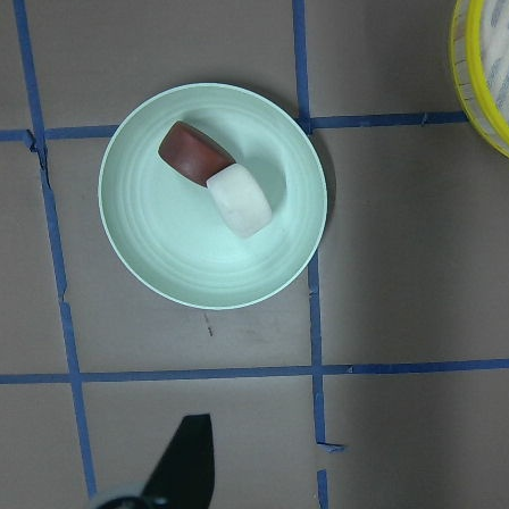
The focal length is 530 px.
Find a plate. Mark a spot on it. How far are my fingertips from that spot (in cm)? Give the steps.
Where the fingertips would meet: at (369, 427), depth ≈ 16.0 cm
Plate: at (168, 263), depth ≈ 48.5 cm
Ahead = object depth - fingertip depth = 48.5 - 16.0 = 32.5 cm
Right of the fingertips ≈ -16.0 cm
Down from the fingertips ≈ -3.5 cm
Distance = √(ahead² + right² + down²) = √(32.5² + (-16.0)² + (-3.5)²) = 36.4 cm
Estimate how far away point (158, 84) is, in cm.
46.3
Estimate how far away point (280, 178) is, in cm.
47.5
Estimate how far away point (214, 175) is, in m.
0.440
